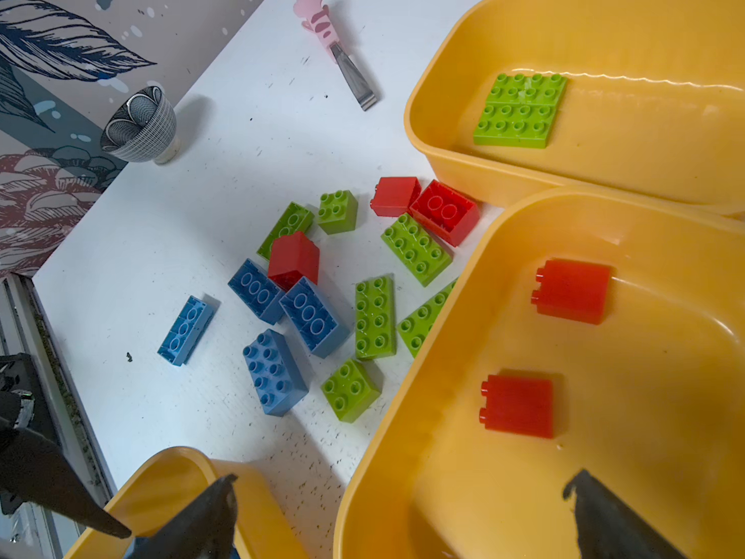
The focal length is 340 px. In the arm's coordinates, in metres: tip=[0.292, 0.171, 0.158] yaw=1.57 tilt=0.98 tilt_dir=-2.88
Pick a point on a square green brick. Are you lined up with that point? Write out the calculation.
Square green brick: at (337, 211)
Going straight down, the gripper lands at: (483, 485)
Gap right in the picture ≈ -0.111 m
Gap up in the picture ≈ 0.216 m
Picture right, in the arm's axes = (cos(yaw), sin(yaw)) = (cos(1.57), sin(1.57)) = (0.001, 1.000)
Picture up, in the arm's axes = (-sin(yaw), cos(yaw)) = (-1.000, 0.001)
Move = gap right × picture right + gap up × picture up = -0.111 × (0.001, 1.000) + 0.216 × (-1.000, 0.001) = (-0.216, -0.111) m
Goal = tip + move = (0.292, 0.171) + (-0.216, -0.111) = (0.076, 0.060) m
Length of the move = √((-0.216)² + (-0.111)²) = 0.243 m
Lined up (within 0.02 m)? 0.243 ≥ 0.02, so no
